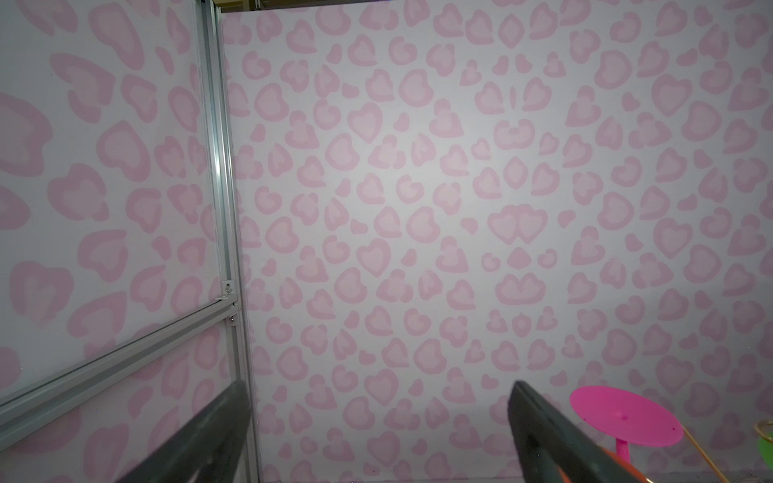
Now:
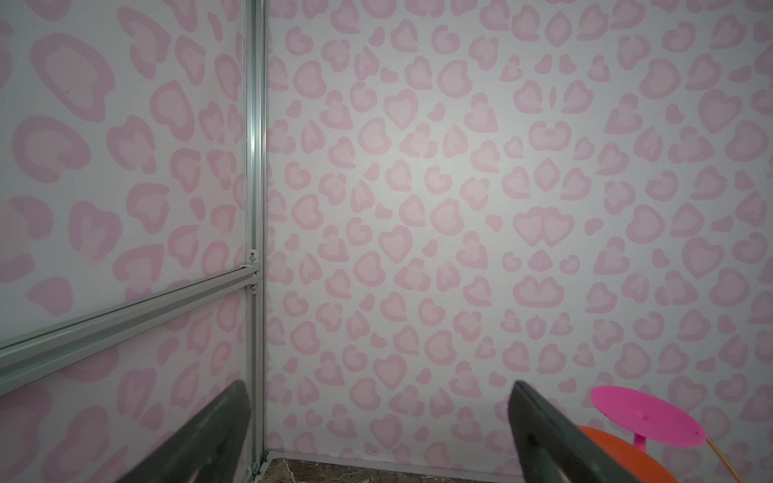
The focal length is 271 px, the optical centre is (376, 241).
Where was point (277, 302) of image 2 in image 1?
[260, 330]
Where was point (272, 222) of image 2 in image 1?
[246, 250]
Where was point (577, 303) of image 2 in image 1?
[559, 296]
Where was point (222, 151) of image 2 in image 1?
[185, 184]
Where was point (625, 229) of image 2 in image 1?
[596, 218]
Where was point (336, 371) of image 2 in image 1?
[327, 394]
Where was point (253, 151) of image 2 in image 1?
[219, 180]
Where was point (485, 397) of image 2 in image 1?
[479, 401]
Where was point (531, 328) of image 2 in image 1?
[517, 326]
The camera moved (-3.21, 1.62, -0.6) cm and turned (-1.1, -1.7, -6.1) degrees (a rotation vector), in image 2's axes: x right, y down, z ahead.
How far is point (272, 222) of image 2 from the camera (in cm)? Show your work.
Same point in image 1: (246, 250)
Lens distortion: small
Corrected for the turn = (246, 250) rotated by (1.1, 1.7, 6.1) degrees = (256, 231)
Shift in x = 256 - 272 = -16 px
Pixels from centre = 256 - 376 = -120 px
Depth = (focal length · move right - pixels from centre · move ahead) / shift = (271 · (-3.21) - (-120) · (-0.6)) / (-16) = (-869.91 - 72) / (-16) = -941.91 / (-16) = 58.9 cm
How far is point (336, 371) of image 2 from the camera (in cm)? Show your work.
Same point in image 1: (327, 394)
Lens distortion: small, but non-square pixels can throw off triangulation
Depth ≈ 61.0 cm
